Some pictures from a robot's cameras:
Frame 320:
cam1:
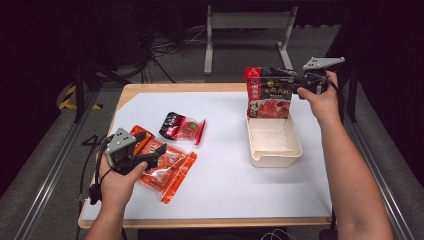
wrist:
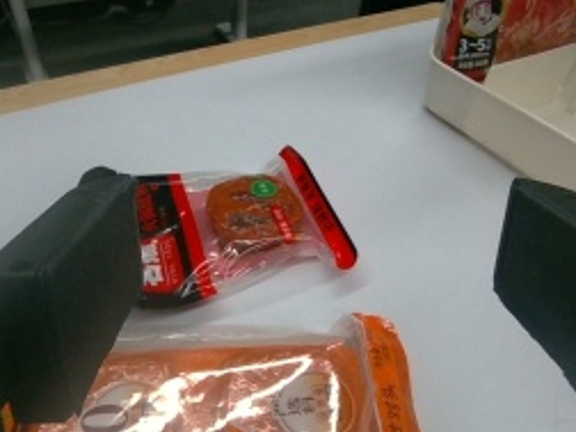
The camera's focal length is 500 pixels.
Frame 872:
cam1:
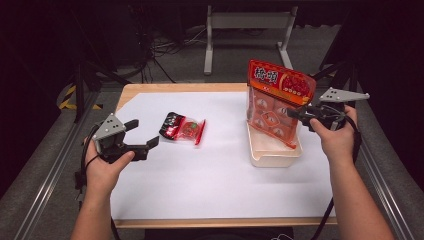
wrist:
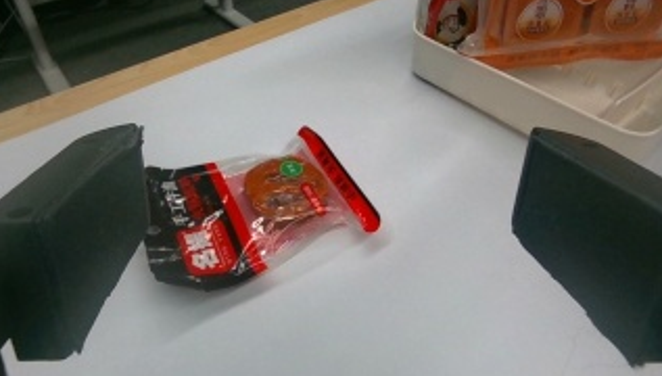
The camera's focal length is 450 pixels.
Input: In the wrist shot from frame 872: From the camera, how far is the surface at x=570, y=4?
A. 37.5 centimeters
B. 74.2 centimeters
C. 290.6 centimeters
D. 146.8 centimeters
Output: A
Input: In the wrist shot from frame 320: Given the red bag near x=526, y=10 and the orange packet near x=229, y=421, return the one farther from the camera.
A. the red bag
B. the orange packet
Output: A
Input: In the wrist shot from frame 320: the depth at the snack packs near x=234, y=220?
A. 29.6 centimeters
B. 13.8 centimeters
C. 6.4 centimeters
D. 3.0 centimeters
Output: A
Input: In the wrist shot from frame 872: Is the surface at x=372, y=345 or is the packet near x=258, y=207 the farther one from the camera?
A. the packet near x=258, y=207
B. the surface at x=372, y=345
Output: A
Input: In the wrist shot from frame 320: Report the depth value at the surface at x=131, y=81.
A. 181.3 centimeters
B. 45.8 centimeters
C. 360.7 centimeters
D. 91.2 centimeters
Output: B
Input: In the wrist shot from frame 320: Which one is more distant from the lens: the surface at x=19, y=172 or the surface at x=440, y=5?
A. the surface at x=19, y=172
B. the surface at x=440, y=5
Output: B
